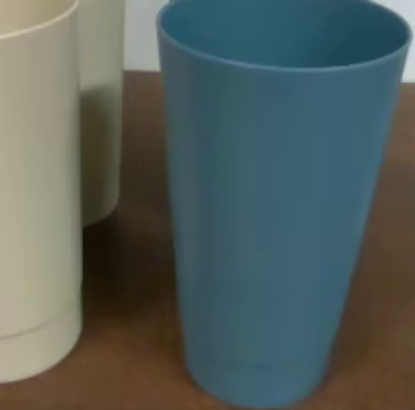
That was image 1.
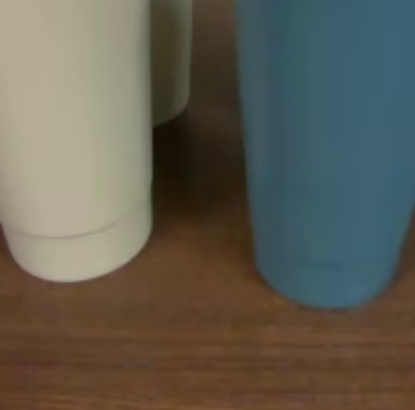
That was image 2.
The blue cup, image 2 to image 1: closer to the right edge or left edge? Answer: left edge
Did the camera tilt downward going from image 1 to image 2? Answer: yes
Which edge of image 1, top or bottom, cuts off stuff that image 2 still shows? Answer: bottom
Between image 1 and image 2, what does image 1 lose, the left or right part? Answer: left
